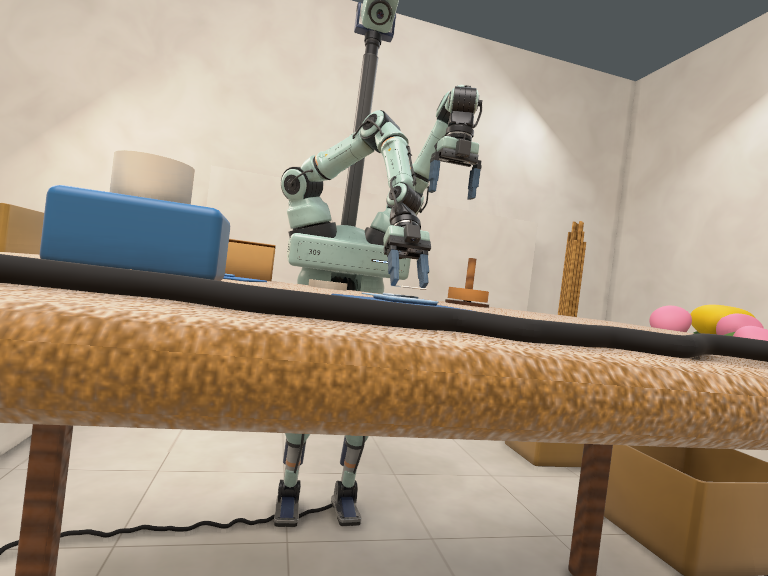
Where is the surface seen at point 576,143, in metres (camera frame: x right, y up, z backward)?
(1.622, 1.217, -3.669)

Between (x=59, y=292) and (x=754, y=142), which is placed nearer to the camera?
(x=59, y=292)

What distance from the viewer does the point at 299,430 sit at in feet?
0.639

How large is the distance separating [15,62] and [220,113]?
120.8 cm

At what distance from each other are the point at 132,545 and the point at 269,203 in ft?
7.021

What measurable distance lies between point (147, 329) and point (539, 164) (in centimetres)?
382.5

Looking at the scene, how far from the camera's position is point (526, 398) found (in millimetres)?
212

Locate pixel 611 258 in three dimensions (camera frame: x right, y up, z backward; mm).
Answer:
(1983, 257, -3796)

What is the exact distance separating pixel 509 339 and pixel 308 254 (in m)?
1.082

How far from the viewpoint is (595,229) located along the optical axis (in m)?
3.746

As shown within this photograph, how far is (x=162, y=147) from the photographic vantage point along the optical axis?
2906mm

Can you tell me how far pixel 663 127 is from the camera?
344.8 cm

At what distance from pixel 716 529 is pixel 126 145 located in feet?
11.571

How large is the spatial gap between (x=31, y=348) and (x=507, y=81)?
389.7 centimetres

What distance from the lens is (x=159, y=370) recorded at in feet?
0.564

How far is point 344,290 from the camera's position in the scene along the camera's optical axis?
39.89 inches

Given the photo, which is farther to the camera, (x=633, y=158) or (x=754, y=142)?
(x=633, y=158)

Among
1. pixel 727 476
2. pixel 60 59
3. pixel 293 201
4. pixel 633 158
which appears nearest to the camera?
pixel 293 201

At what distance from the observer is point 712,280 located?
291.5cm

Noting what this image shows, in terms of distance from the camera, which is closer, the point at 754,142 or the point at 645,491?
the point at 645,491

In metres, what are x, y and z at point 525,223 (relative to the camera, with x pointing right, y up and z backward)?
(1.093, 0.498, -3.364)

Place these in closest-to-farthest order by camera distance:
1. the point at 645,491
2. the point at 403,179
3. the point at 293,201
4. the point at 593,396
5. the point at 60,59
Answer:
the point at 593,396 < the point at 403,179 < the point at 293,201 < the point at 645,491 < the point at 60,59

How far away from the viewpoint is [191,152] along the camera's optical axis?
9.681 ft
